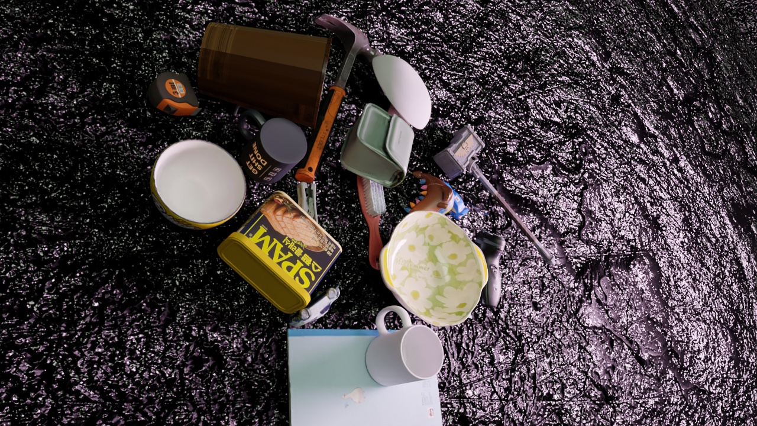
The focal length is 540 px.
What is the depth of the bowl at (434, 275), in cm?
88.4
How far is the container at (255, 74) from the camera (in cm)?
78.1
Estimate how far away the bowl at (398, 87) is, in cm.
95.1
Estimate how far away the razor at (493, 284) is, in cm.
96.2
